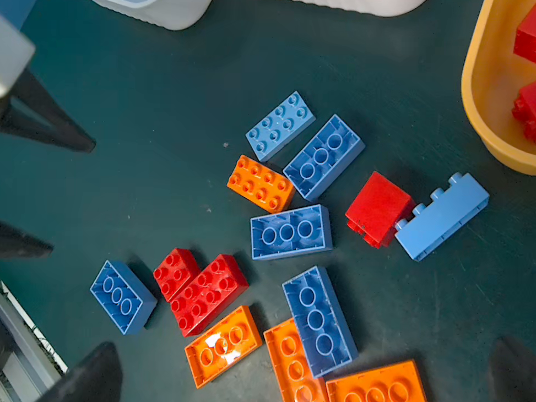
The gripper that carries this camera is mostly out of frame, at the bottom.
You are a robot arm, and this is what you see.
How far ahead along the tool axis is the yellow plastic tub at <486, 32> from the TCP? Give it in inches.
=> 7.7 in.
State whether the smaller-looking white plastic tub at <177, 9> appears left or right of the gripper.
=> Left.
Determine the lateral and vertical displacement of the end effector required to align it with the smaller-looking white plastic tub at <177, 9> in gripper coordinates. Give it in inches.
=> Left 5.1 in, up 1.7 in.
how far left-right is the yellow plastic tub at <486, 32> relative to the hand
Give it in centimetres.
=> Right 12.7 cm.
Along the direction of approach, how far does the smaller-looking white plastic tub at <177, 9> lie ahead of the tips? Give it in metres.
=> 0.375 m.
